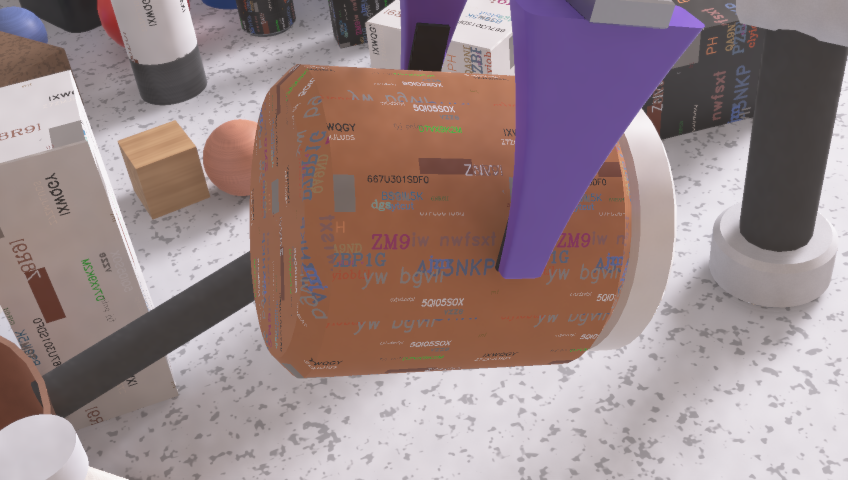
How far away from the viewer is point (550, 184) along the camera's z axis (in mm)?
235

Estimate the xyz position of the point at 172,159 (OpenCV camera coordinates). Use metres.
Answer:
(-0.182, -0.058, 0.727)

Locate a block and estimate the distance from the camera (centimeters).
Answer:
(164, 169), 72.7 centimeters

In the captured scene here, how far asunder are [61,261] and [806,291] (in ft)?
1.39

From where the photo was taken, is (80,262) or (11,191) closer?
(11,191)

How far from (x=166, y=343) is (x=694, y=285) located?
0.34 m

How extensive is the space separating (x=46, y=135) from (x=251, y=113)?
363 mm

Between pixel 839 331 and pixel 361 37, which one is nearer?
pixel 839 331

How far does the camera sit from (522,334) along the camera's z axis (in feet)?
0.90

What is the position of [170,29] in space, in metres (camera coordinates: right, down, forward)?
(-0.211, -0.175, 0.836)

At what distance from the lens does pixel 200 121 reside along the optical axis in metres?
0.85

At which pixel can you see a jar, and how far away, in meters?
(427, 229), 0.252 meters

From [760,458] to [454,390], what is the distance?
0.17 meters

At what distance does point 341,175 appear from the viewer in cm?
24.5

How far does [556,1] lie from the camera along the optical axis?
212 millimetres

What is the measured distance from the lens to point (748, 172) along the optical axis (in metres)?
0.59

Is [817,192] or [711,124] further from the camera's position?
[711,124]

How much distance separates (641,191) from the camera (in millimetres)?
278

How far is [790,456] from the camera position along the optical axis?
0.53m
